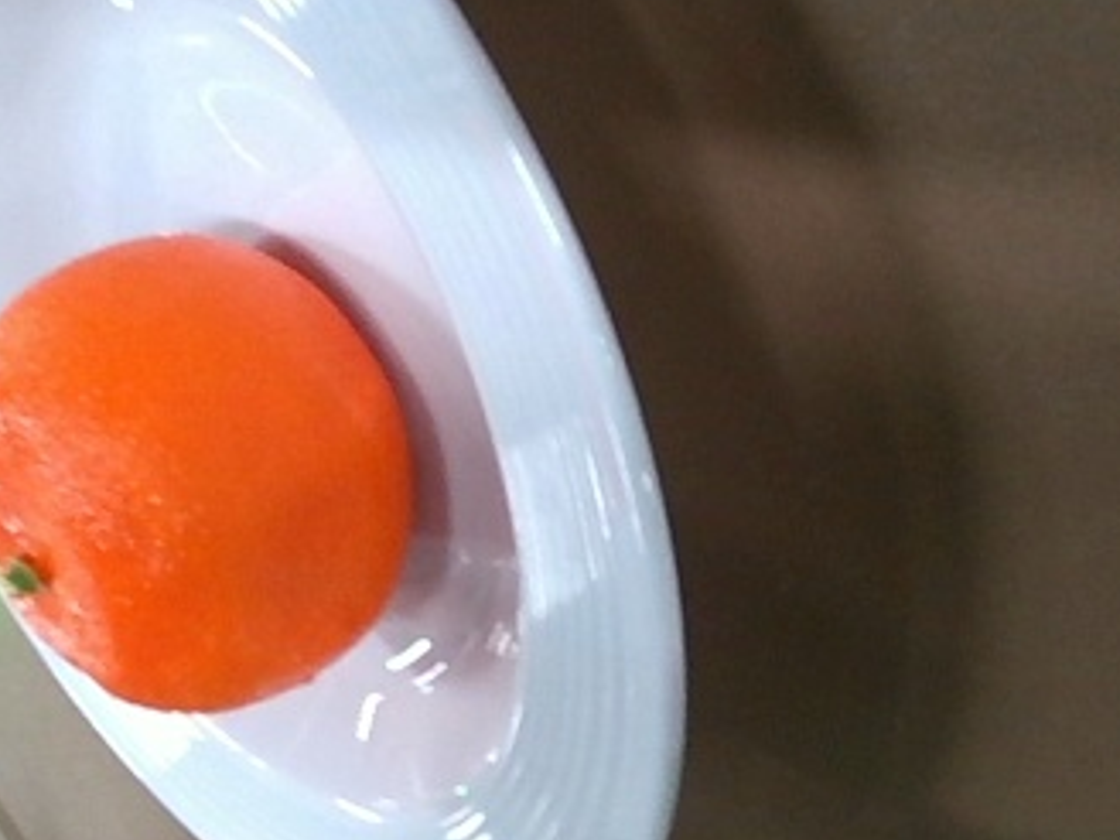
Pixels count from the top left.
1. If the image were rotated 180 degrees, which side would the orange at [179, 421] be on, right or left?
right
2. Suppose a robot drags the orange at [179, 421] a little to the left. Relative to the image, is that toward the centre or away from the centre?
away from the centre
